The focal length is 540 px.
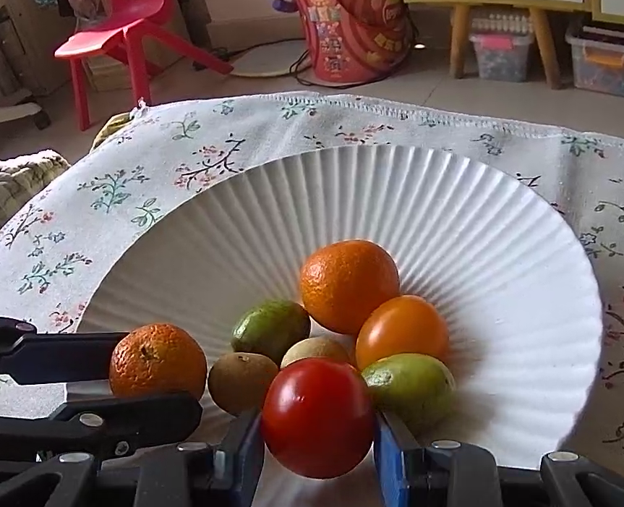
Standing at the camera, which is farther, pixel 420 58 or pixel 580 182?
pixel 420 58

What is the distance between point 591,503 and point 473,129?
29.4 cm

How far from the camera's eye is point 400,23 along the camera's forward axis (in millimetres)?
1166

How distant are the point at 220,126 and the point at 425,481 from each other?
0.34 meters

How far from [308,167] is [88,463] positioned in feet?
0.70

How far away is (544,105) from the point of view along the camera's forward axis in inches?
39.09

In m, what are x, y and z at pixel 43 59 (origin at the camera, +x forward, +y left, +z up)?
(1.737, 0.995, 0.738)

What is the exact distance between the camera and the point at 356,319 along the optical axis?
0.671 ft

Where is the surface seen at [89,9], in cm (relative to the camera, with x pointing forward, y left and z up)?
(138.8, 65.7, 73.7)

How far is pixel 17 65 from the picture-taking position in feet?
5.77

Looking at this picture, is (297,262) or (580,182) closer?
(297,262)

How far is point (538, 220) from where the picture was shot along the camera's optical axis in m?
0.21

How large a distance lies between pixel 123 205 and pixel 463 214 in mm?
231

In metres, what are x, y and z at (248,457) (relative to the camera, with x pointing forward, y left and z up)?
(0.105, 0.013, -0.042)

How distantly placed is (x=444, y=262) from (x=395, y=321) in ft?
0.18

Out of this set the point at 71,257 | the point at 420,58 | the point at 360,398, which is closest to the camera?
the point at 360,398

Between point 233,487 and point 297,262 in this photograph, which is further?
point 297,262

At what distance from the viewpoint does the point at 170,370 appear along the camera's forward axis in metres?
0.17

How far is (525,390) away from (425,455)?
79 millimetres

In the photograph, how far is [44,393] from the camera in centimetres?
24.4

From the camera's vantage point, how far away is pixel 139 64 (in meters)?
1.19

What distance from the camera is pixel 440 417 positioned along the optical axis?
0.530 ft

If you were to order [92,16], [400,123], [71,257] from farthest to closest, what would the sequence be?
[92,16] > [400,123] > [71,257]
